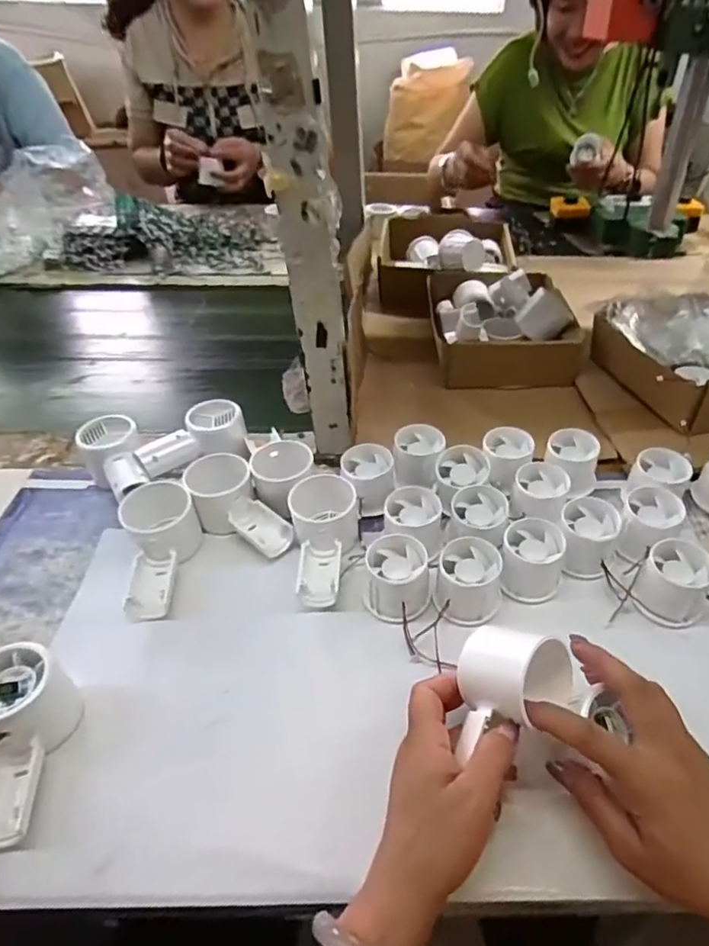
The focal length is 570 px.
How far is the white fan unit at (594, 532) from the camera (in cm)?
51.6
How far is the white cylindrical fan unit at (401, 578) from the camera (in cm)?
48.1
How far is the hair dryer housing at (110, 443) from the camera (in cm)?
58.1
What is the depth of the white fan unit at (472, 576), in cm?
48.2
